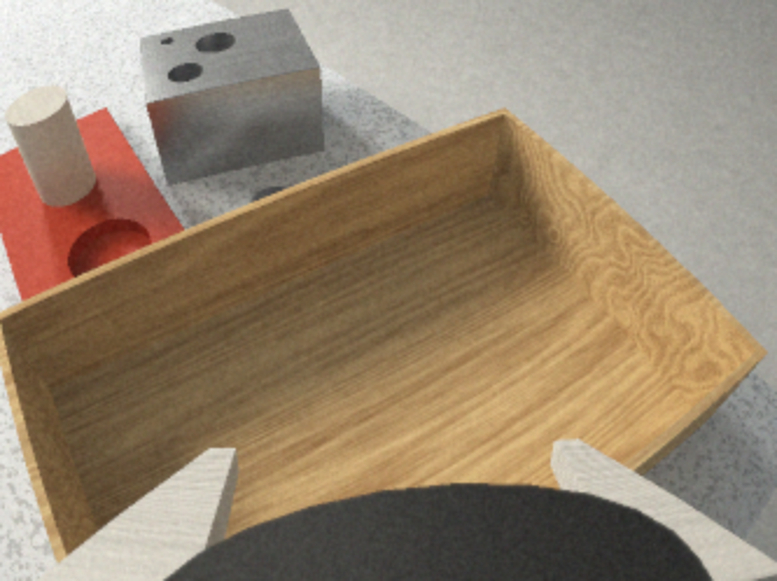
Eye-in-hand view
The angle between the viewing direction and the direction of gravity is 38 deg.
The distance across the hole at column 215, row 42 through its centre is 2.5 cm.
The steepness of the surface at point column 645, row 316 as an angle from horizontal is 90 deg.
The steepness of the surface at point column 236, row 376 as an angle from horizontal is 0 deg.
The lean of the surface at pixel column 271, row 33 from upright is 90 deg.
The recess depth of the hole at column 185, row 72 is 1.2 cm.
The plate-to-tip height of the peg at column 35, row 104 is 6.2 cm.
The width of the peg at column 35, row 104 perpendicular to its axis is 3.7 cm.
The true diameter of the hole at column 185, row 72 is 2.1 cm.
